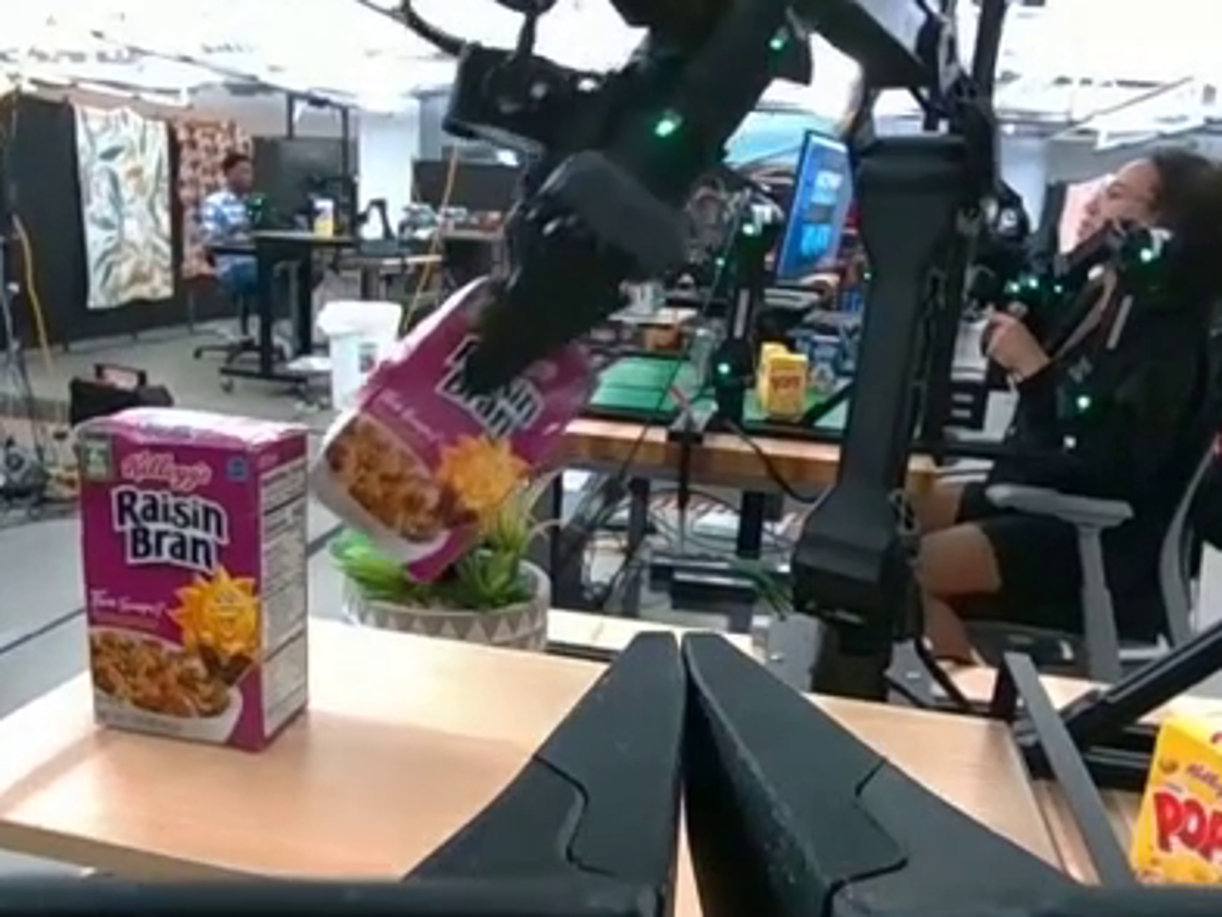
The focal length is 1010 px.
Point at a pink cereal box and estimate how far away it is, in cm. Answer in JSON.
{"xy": [194, 477], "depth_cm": 36.5}
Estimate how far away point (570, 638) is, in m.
0.838
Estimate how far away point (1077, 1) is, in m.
4.188
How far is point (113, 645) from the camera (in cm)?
38.7
